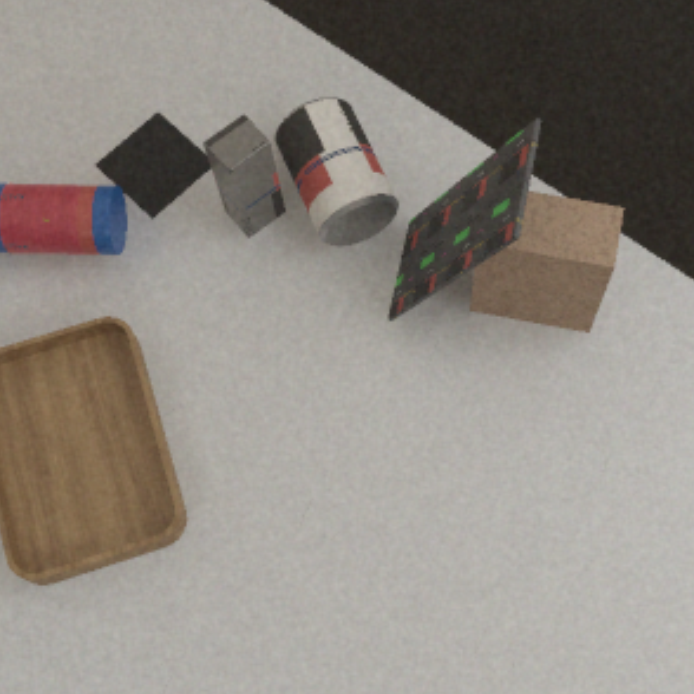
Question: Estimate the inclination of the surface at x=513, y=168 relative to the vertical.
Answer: 25 degrees

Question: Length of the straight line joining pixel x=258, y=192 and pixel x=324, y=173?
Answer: 5.8 cm

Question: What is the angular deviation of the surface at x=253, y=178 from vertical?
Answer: 0 degrees

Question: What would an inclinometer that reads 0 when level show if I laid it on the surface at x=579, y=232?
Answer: 0 degrees

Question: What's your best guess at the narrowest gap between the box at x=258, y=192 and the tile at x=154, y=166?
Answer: 4.2 cm

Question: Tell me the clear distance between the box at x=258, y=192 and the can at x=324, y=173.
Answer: 1.4 cm

